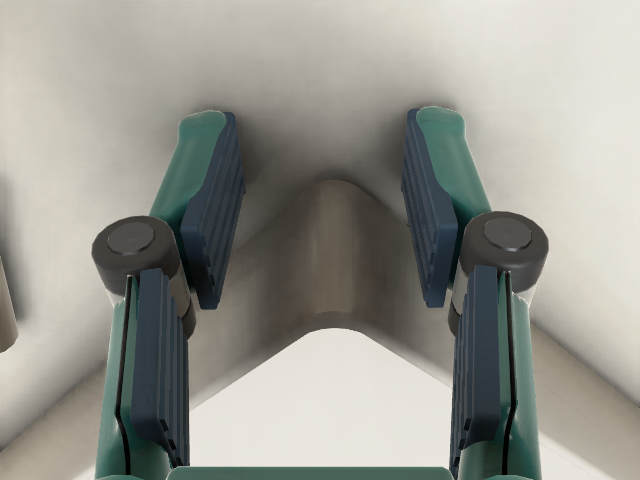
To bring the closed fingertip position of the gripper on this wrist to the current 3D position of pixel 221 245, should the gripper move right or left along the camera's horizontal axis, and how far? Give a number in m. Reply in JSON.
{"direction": "left", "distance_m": 0.022}

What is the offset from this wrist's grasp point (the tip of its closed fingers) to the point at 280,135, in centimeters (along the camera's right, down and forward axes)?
(-1.0, -1.3, 0.8)

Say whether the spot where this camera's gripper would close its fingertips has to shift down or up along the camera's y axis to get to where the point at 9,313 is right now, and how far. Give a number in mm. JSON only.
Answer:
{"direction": "down", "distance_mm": 37}

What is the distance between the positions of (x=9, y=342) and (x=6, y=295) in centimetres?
2.0

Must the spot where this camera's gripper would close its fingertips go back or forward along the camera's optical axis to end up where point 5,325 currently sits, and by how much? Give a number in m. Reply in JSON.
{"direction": "forward", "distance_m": 0.044}

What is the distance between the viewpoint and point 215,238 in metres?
0.118

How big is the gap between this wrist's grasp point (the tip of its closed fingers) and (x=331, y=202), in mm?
7

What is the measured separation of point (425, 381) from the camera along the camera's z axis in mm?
211

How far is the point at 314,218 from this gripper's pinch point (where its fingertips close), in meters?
0.009

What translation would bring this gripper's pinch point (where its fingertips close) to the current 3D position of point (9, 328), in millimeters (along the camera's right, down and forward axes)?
(-101, 42, 47)

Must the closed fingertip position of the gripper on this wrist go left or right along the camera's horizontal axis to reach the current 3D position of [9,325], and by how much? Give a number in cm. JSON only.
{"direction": "left", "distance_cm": 10.1}

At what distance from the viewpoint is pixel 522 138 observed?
143 millimetres

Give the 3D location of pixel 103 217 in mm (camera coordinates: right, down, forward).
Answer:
(-63, -7, 163)

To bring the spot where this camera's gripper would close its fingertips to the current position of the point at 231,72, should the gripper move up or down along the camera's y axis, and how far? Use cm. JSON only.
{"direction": "up", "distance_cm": 2.6}

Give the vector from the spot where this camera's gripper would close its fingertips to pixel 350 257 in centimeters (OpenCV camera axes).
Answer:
(0.7, 1.8, -0.8)

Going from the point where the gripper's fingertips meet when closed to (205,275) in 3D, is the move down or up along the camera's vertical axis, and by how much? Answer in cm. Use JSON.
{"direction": "down", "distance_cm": 2.1}

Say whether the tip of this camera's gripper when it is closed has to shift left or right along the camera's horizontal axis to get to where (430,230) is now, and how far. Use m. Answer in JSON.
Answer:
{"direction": "right", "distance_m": 0.021}

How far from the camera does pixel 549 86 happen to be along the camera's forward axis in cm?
13.3
